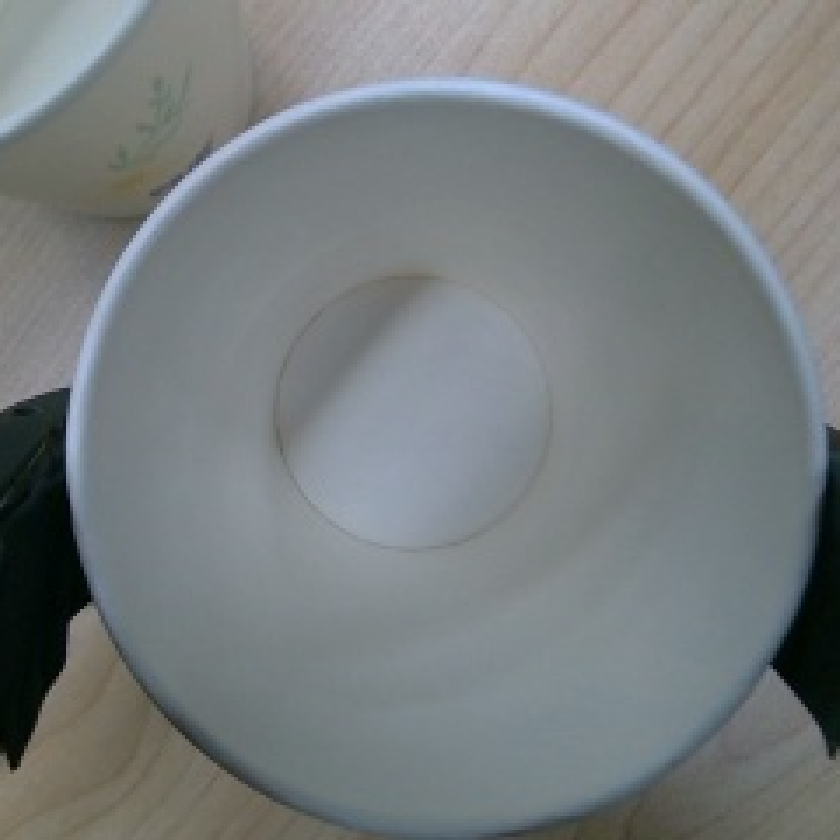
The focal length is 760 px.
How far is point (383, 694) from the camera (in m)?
0.090
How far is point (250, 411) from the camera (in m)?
0.126
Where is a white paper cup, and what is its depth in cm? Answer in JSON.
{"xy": [442, 460], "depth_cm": 13.9}
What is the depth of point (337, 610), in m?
0.106
